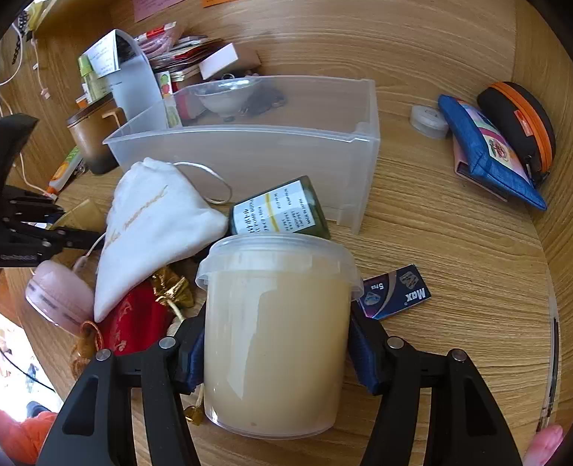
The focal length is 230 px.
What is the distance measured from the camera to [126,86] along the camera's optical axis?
10.46 inches

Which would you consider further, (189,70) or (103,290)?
(189,70)

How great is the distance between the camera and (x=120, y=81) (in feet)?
0.848

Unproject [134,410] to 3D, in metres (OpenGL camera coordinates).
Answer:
(-0.093, -0.109, -0.086)

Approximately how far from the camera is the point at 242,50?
0.866ft

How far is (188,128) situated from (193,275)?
105 millimetres

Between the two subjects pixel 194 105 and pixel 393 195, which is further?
pixel 194 105

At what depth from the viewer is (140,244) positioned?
113 millimetres

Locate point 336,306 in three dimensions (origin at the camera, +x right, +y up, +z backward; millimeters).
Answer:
(18, -26, -79)

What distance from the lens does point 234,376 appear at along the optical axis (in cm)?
6.5

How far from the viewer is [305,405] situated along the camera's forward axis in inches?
2.46

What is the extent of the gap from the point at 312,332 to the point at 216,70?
0.364m

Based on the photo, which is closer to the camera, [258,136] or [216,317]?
[216,317]

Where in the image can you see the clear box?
[246, 154]

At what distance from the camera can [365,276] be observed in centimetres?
14.3

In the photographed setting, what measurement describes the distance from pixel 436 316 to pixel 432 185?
0.140 meters

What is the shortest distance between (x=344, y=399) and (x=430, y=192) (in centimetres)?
19.6

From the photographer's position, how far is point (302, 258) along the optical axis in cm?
7.8
